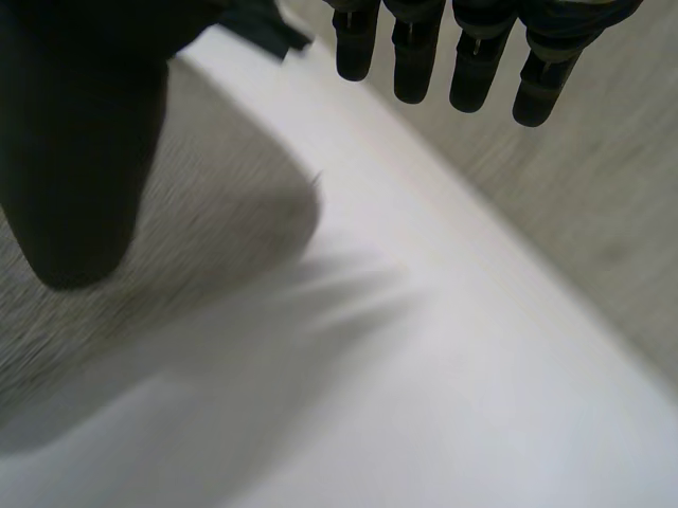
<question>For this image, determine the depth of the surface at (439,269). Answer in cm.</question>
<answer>~37 cm</answer>
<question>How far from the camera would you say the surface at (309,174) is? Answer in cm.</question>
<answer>~36 cm</answer>
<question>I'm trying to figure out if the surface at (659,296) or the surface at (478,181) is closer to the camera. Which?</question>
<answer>the surface at (659,296)</answer>
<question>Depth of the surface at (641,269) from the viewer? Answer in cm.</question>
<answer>~51 cm</answer>
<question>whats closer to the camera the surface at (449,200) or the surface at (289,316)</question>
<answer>the surface at (289,316)</answer>
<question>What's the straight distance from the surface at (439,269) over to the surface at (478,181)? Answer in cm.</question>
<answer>~30 cm</answer>
